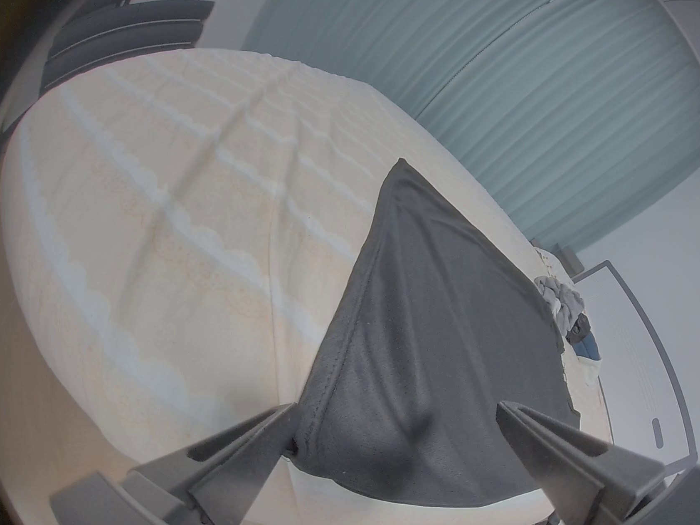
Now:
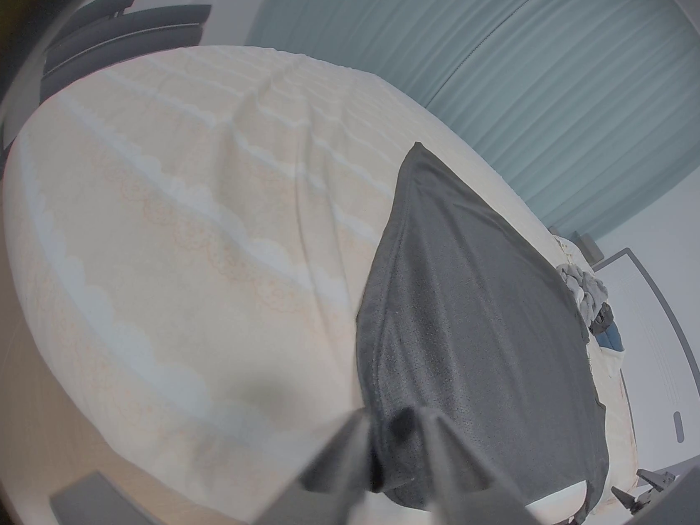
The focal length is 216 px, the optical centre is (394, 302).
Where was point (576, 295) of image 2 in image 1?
[552, 307]
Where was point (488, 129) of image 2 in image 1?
[475, 142]
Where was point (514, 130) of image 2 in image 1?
[501, 144]
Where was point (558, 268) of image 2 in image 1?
[535, 281]
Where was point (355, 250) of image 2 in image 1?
[332, 266]
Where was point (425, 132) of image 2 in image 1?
[412, 146]
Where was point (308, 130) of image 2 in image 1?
[295, 146]
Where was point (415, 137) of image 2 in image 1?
[400, 153]
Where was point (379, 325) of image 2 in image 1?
[351, 335]
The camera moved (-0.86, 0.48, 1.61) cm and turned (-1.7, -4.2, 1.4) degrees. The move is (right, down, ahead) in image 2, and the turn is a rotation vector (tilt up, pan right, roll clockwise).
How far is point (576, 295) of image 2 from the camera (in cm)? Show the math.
Match in image 1: (552, 307)
Lens distortion: too large to triangulate
Depth ≈ 53.1 cm
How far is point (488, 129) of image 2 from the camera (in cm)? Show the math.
Match in image 1: (475, 142)
Lens distortion: too large to triangulate
Depth ≈ 113.5 cm
